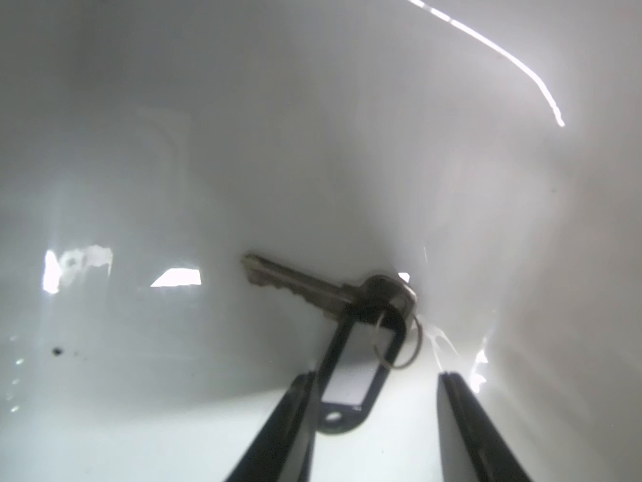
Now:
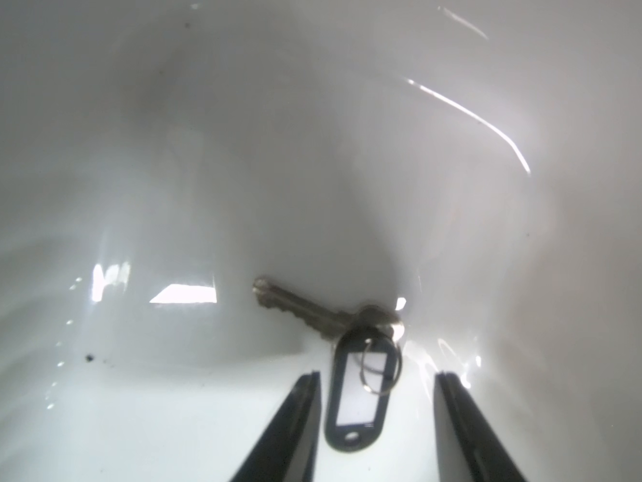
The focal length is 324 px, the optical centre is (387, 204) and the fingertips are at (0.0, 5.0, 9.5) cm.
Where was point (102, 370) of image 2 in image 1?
[74, 363]
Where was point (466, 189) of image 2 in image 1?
[480, 139]
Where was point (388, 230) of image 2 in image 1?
[389, 194]
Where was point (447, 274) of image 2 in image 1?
[457, 243]
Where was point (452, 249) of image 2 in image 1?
[462, 215]
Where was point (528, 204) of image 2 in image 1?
[553, 152]
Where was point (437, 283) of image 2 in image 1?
[445, 258]
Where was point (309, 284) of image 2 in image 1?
[305, 258]
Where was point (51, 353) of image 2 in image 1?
[8, 349]
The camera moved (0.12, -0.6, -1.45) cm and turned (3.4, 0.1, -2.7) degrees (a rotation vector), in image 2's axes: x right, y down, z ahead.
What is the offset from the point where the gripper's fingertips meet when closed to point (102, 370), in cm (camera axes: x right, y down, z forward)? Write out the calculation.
Same point in image 1: (74, 363)
Lens distortion: small
Without the rotation = (74, 363) rotated by (-3.4, -0.1, 2.7) degrees = (56, 372)
Shift in x = 56 - 102 = -46 px
Pixels from centre = 56 - 387 = -331 px
Depth = (focal length · move right - pixels from centre · move ahead) / shift = (324 · 0.12 - (-331) · (-1.45)) / (-46) = (38.88 - 479.95) / (-46) = -441.07 / (-46) = 9.6 cm
Right of the camera ≈ -8.5 cm
Down from the camera ≈ 4.6 cm
From the fingertips = (right, down, depth) - fingertips = (-8.5, 4.6, 9.6) - (0.0, 5.0, 9.5) = (-8.5, -0.4, 0.1) cm
Between the fingers? no
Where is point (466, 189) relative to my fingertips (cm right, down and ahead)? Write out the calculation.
Same point in image 1: (480, 139)
Lens distortion: small, but non-square pixels can throw off triangulation
Estimated depth ≈ 11.0 cm
Right of the camera = (x - centre x) · depth / focal length = (466 - 387) · 11.0 / 324 = 2.7 cm
Down from the camera = (y - centre y) · depth / focal length = (189 - 204) · 11.0 / 324 = -0.5 cm
From the fingertips = (right, down, depth) - fingertips = (2.7, -0.5, 11.0) - (0.0, 5.0, 9.5) = (2.7, -5.5, 1.5) cm
Between the fingers? no
